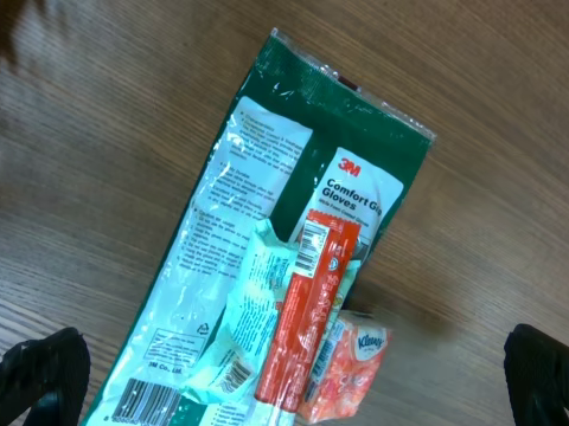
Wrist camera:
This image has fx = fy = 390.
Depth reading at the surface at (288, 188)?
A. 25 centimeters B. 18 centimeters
A
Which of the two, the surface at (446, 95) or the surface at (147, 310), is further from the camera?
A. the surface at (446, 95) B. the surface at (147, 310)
A
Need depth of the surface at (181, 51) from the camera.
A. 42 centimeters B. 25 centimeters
B
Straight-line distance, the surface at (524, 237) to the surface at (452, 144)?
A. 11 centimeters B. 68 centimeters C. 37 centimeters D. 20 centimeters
A
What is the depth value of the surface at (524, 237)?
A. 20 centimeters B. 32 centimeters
B
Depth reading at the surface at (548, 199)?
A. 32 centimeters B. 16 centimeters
A
